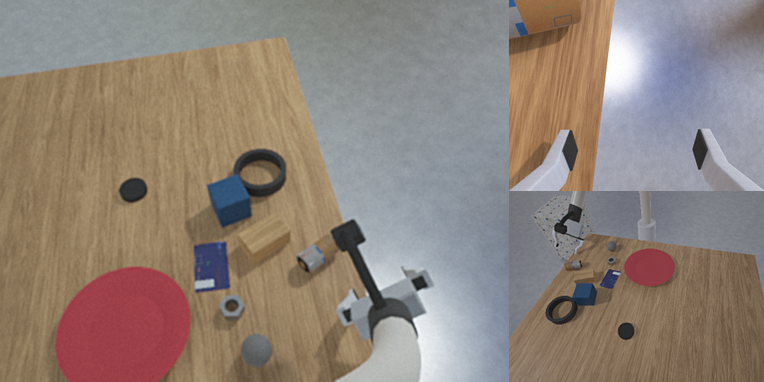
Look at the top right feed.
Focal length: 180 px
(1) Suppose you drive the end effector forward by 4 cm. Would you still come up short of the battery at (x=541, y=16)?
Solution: no
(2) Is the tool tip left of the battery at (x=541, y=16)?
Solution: no
